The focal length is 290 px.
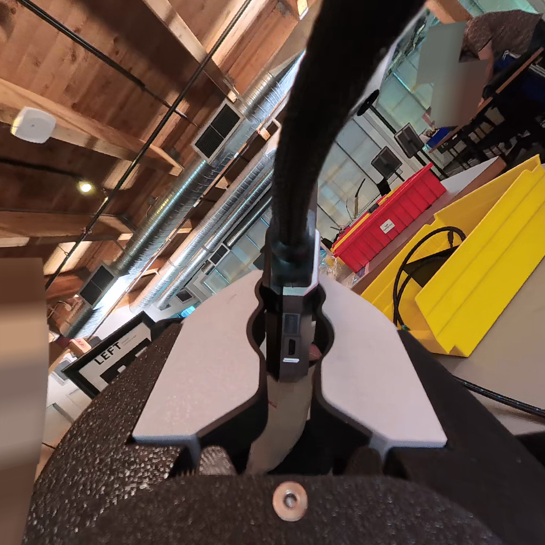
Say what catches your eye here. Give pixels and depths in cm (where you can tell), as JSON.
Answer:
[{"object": "thick black braided cable", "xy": [294, 156]}, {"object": "yellow bin", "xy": [492, 247], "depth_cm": 35.2}]

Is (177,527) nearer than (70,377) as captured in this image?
Yes

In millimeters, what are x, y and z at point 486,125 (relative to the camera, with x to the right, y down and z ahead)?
(2484, -1677, 3375)

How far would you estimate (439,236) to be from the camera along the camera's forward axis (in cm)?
56.7

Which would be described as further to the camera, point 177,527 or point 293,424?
point 293,424

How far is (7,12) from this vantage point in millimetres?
2188

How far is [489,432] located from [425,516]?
0.028 metres

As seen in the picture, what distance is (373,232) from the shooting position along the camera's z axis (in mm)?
982

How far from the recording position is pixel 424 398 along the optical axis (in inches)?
2.66

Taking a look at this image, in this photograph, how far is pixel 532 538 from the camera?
0.140ft

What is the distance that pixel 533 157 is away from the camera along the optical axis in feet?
1.272

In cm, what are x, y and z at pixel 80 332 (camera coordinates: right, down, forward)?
(-297.3, 97.2, 477.1)

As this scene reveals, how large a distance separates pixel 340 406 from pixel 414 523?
0.026 m

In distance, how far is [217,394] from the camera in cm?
7.1

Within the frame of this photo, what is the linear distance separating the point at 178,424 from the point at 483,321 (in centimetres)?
39.2

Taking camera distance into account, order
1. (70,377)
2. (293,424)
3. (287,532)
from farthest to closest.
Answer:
(70,377) → (293,424) → (287,532)

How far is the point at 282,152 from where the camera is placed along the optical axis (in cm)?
6.4
